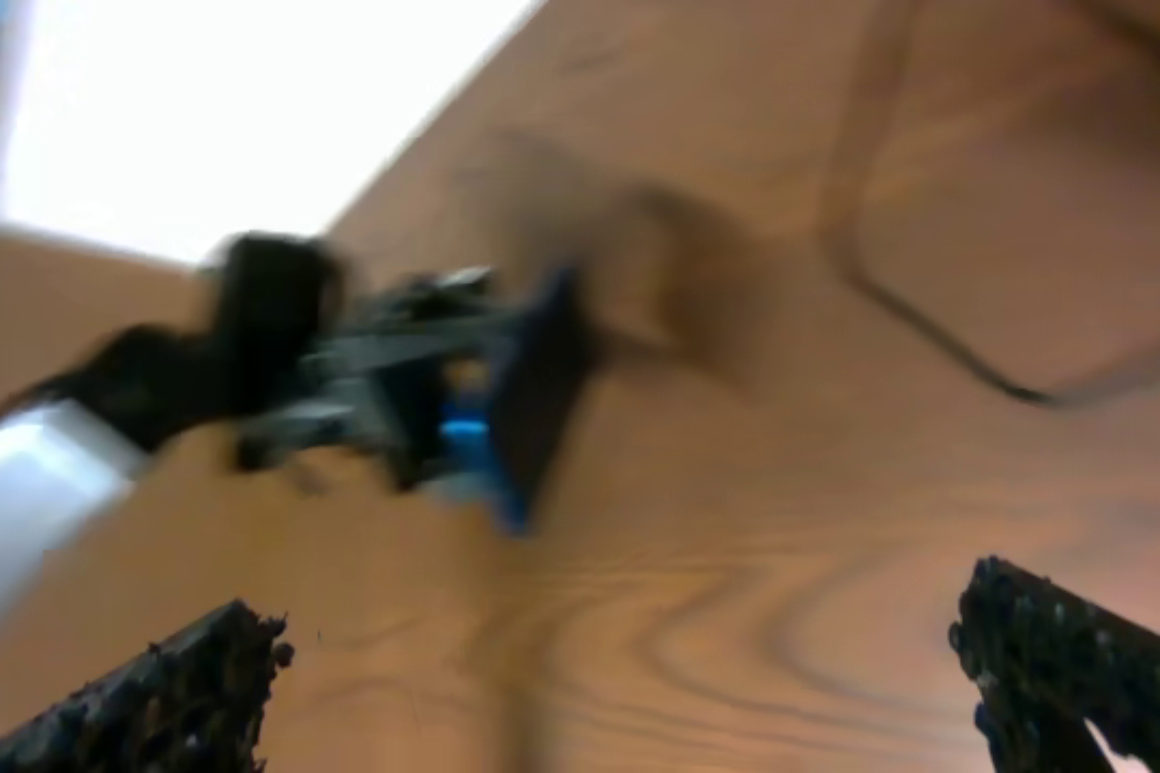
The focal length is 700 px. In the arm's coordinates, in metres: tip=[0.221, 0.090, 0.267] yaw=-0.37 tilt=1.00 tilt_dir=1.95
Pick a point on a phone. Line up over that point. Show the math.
Phone: pixel (518, 409)
Going straight down, the gripper lands at: (1080, 583)
Gap right in the picture ≈ -0.174 m
Gap up in the picture ≈ 0.074 m
Picture right, in the arm's axes = (cos(yaw), sin(yaw)) = (cos(-0.37), sin(-0.37)) = (0.932, -0.362)
Picture up, in the arm's axes = (-sin(yaw), cos(yaw)) = (0.362, 0.932)
Move = gap right × picture right + gap up × picture up = -0.174 × (0.932, -0.362) + 0.074 × (0.362, 0.932) = (-0.135, 0.132) m
Target = tip + move = (0.221, 0.090) + (-0.135, 0.132) = (0.086, 0.222) m
Length of the move = √((-0.135)² + 0.132²) = 0.189 m
Lined up before the move (within 0.02 m)? 0.189 ≥ 0.02, so no
